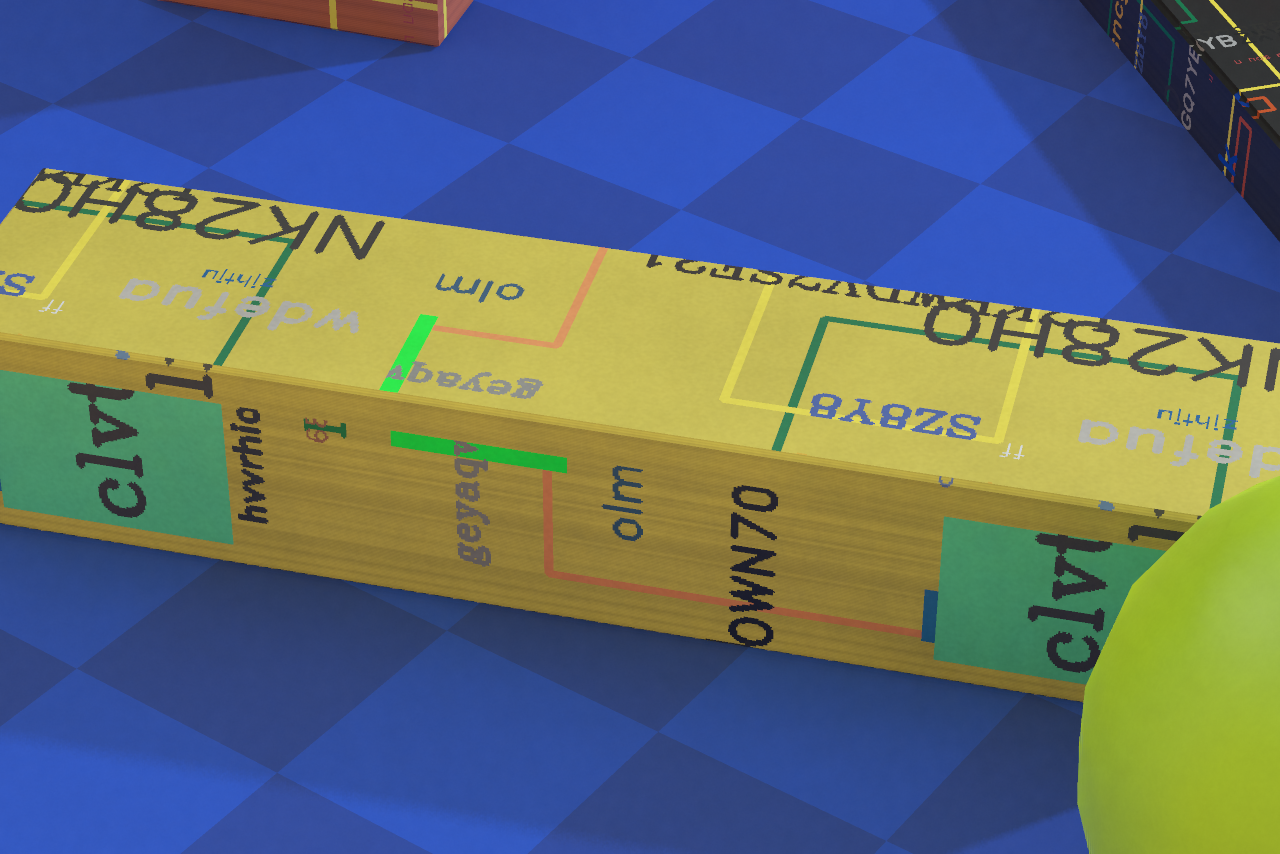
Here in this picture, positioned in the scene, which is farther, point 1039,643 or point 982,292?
point 982,292

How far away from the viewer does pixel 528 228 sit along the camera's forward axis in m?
0.562

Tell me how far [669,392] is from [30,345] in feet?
0.303

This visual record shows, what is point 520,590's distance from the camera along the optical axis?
0.477 metres

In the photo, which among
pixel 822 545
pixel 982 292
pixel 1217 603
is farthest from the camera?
pixel 982 292

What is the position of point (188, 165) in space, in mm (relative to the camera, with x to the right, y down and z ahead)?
(-79, -46, 579)

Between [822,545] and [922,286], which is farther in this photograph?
[922,286]

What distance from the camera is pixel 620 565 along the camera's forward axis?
469 millimetres

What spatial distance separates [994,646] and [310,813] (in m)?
0.098

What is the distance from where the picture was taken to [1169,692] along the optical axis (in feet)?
1.242

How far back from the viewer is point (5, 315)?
1.566ft

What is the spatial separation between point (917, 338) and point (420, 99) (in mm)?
154

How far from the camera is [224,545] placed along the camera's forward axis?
19.14 inches

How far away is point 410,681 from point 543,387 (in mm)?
46

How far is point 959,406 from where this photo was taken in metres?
0.460

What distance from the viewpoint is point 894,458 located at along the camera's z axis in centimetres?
45.0

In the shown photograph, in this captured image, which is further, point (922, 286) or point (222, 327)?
point (922, 286)

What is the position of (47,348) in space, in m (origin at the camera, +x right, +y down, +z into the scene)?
(-0.085, -0.011, 0.473)

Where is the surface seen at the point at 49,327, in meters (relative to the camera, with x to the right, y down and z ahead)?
(-0.085, -0.014, 0.475)

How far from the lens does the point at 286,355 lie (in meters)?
0.470

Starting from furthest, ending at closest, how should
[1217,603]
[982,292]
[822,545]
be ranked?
1. [982,292]
2. [822,545]
3. [1217,603]

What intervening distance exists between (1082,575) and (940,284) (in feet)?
0.357

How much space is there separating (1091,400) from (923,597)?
36 mm
